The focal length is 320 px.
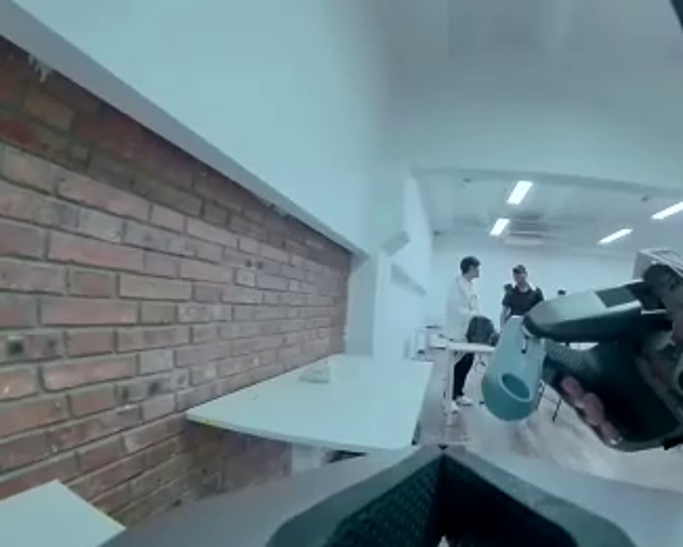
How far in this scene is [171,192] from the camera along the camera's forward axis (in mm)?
783

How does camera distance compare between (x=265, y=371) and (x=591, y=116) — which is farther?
(x=591, y=116)

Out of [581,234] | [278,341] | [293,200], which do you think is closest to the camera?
[293,200]

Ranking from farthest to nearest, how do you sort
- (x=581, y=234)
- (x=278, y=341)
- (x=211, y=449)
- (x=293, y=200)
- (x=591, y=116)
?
(x=581, y=234)
(x=591, y=116)
(x=278, y=341)
(x=293, y=200)
(x=211, y=449)

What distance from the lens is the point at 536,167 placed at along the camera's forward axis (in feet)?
6.13

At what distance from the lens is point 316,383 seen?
1.16 metres

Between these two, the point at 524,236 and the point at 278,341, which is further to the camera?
the point at 524,236

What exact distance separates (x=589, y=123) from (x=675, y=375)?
254.8 centimetres

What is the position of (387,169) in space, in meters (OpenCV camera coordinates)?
(0.297, -0.723, 2.144)

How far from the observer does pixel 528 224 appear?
4.25m

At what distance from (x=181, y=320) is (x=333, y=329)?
113.9 cm

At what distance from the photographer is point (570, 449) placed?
181.6cm

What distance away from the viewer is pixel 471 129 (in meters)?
2.06

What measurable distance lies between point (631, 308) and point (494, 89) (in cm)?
252.9

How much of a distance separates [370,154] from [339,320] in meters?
1.06

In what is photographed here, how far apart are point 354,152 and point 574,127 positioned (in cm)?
164.5

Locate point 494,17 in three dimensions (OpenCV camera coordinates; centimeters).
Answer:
(93.5, -182.5, 171.5)

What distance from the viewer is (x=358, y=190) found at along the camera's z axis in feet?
5.87

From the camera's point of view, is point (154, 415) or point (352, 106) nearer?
point (154, 415)

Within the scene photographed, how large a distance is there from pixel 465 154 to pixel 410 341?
3.15 m

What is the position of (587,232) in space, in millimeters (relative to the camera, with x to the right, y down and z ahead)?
(3662, -697, 3855)

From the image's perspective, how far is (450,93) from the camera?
2.14m

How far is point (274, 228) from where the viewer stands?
4.116ft
